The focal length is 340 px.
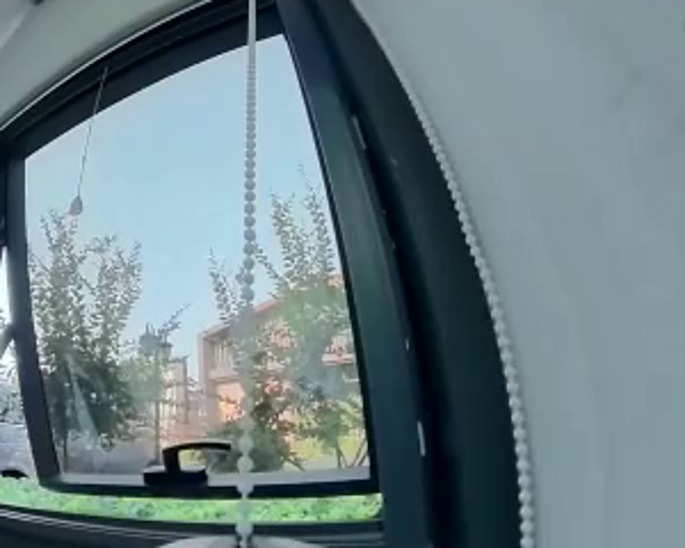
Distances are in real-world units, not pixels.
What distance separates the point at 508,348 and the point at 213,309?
1.342 ft

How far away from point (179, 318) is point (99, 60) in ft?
1.652

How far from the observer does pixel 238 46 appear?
1.913ft

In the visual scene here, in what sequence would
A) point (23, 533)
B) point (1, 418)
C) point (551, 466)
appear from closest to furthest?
point (551, 466)
point (23, 533)
point (1, 418)

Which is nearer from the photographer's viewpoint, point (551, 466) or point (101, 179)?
point (551, 466)

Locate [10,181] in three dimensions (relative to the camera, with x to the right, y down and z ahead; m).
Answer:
(-0.688, -0.256, 0.546)

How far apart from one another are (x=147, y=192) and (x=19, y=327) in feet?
1.249

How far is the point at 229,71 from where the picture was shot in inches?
23.32

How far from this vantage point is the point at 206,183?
0.540 meters

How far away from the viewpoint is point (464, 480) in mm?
180

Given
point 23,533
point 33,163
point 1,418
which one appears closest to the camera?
point 23,533

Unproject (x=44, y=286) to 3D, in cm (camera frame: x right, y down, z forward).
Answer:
(-57.1, -0.8, 52.0)

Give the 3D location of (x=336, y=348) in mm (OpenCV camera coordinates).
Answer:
(-6, 99, 464)

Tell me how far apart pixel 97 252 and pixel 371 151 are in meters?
0.503

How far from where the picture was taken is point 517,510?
0.168 m

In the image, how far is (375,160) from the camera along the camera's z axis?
1.056 ft

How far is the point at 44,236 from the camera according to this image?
0.547 metres

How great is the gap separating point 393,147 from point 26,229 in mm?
743

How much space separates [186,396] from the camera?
461mm

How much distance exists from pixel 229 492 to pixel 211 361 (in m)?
0.203

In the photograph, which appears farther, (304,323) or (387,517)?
(304,323)

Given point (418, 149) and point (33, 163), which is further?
point (33, 163)

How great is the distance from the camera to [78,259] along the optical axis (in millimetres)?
529
